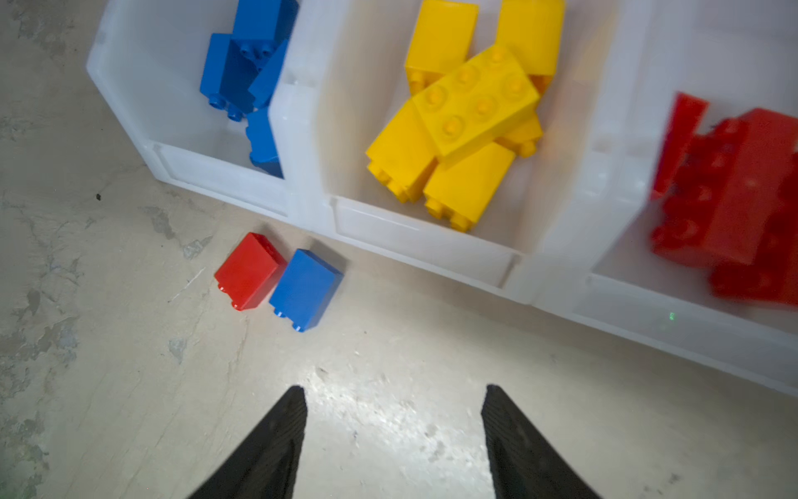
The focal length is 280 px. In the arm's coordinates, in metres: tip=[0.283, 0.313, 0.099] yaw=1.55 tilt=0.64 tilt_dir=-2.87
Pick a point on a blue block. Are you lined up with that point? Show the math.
Blue block: pixel (311, 279)
Going straight down, the gripper lands at: (419, 350)
Error right in the picture ≈ -0.066 m
Error up in the picture ≈ 0.042 m
Picture right, in the arm's axes = (cos(yaw), sin(yaw)) = (cos(1.55), sin(1.55)) = (0.021, 1.000)
Picture up, in the arm's axes = (-sin(yaw), cos(yaw)) = (-1.000, 0.021)
Move = error right * picture right + error up * picture up = -0.066 * (0.021, 1.000) + 0.042 * (-1.000, 0.021) = (-0.043, -0.065) m
Target = tip + move = (0.283, 0.313) + (-0.043, -0.065) = (0.240, 0.248) m
Length of the move = sqrt((-0.043)^2 + (-0.065)^2) = 0.078 m
Lined up (within 0.02 m)? 0.078 >= 0.02, so no
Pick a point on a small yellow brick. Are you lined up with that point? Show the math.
Small yellow brick: pixel (461, 188)
Going straight down, the gripper lands at: (419, 350)
Error right in the picture ≈ 0.027 m
Error up in the picture ≈ 0.085 m
Picture right, in the arm's axes = (cos(yaw), sin(yaw)) = (cos(1.55), sin(1.55)) = (0.021, 1.000)
Picture up, in the arm's axes = (-sin(yaw), cos(yaw)) = (-1.000, 0.021)
Move = error right * picture right + error up * picture up = 0.027 * (0.021, 1.000) + 0.085 * (-1.000, 0.021) = (-0.084, 0.029) m
Target = tip + move = (0.283, 0.313) + (-0.084, 0.029) = (0.199, 0.342) m
Length of the move = sqrt((-0.084)^2 + 0.029^2) = 0.089 m
Lined up (within 0.02 m)? 0.089 >= 0.02, so no
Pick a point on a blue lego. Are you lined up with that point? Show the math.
Blue lego: pixel (262, 89)
Going straight down, the gripper lands at: (419, 350)
Error right in the picture ≈ -0.092 m
Error up in the picture ≈ 0.152 m
Picture right, in the arm's axes = (cos(yaw), sin(yaw)) = (cos(1.55), sin(1.55)) = (0.021, 1.000)
Picture up, in the arm's axes = (-sin(yaw), cos(yaw)) = (-1.000, 0.021)
Move = error right * picture right + error up * picture up = -0.092 * (0.021, 1.000) + 0.152 * (-1.000, 0.021) = (-0.154, -0.089) m
Target = tip + move = (0.283, 0.313) + (-0.154, -0.089) = (0.129, 0.224) m
Length of the move = sqrt((-0.154)^2 + (-0.089)^2) = 0.178 m
Lined up (within 0.02 m)? 0.178 >= 0.02, so no
